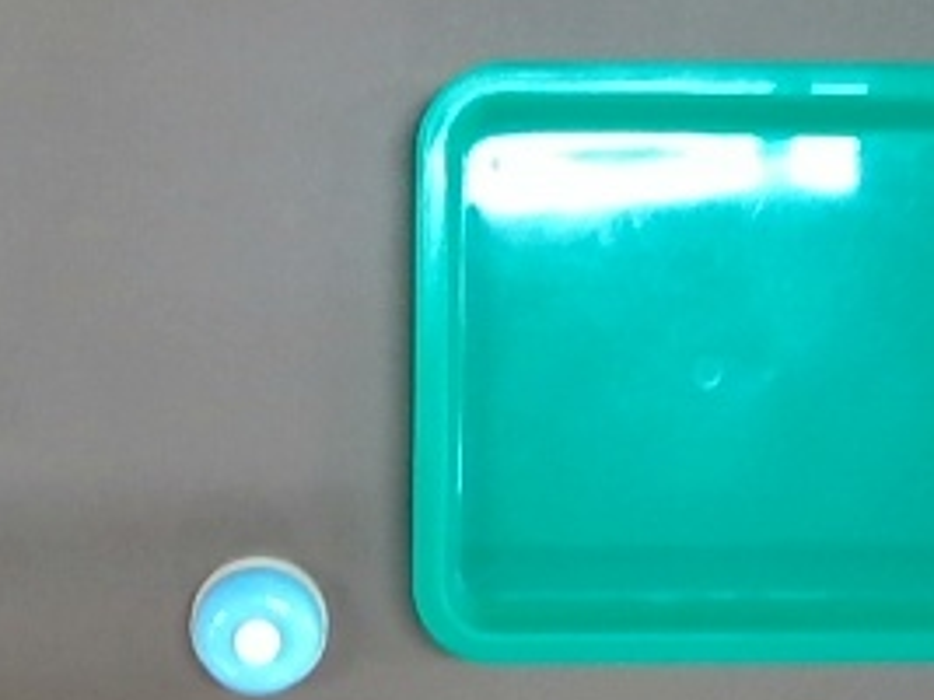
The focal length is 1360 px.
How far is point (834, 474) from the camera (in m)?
0.632
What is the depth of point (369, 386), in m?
0.626
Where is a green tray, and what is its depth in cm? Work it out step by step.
Pixel: (792, 344)
Edge pixels: (795, 68), (795, 659)
Size in pixels = 659 - 68 = 591 px
Physical size ≈ 26.1 cm
Distance = focal length × physical size / size in pixels = 1360 × 26.1 / 591 = 60.1 cm
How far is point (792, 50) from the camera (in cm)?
60.2
